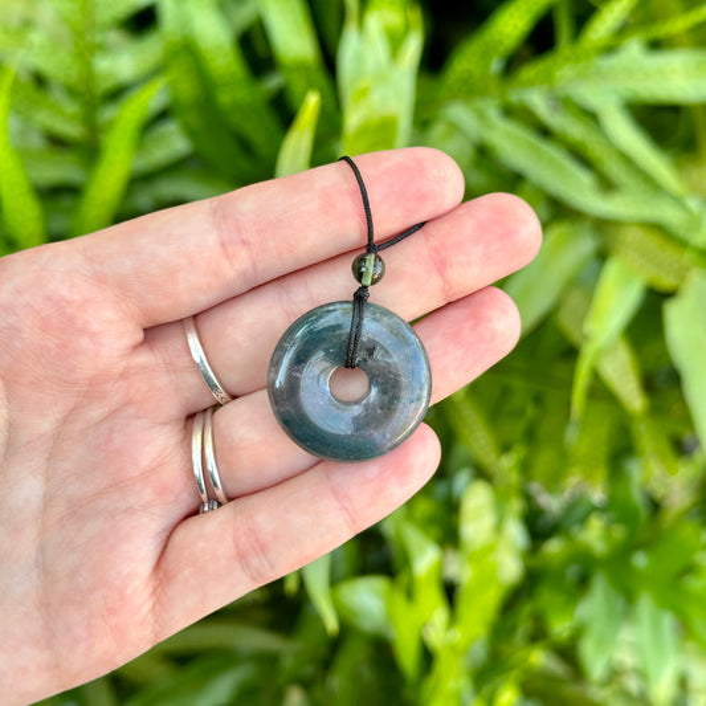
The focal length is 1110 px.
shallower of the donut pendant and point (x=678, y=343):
the donut pendant
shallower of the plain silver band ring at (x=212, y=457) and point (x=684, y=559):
the plain silver band ring at (x=212, y=457)
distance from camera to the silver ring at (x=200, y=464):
207 mm
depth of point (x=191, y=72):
234 mm
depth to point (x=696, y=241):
238 mm
